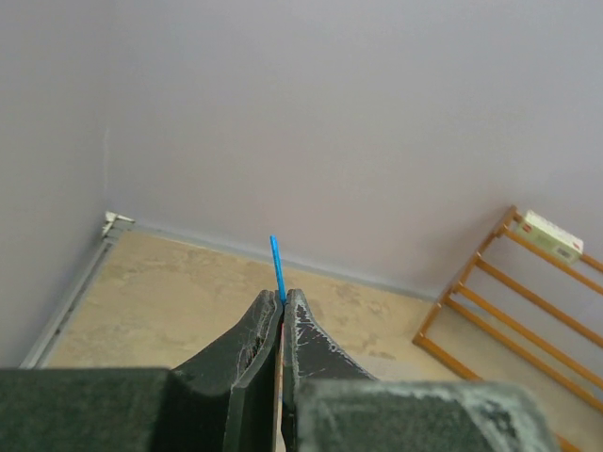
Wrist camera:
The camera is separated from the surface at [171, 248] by 86.1 centimeters.
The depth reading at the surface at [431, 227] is 87.0 centimeters.
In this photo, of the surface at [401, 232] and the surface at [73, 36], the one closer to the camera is the surface at [73, 36].
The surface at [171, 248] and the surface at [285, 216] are 25.1 centimeters apart.
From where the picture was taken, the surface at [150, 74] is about 69.7 centimeters away.
